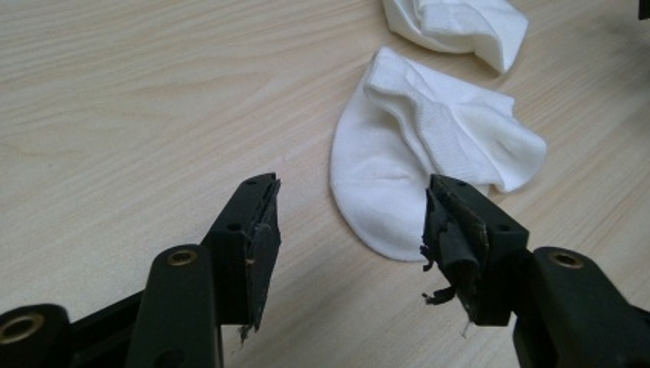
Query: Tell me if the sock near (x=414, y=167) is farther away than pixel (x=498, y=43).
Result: No.
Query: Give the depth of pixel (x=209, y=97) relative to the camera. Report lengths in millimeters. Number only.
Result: 166
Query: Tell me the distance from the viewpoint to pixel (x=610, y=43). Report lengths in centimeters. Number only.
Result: 24.9
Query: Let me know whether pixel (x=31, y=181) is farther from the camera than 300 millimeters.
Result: No.
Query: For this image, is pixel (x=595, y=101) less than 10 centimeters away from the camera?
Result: No.
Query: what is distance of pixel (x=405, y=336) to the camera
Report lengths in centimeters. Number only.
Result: 12.3
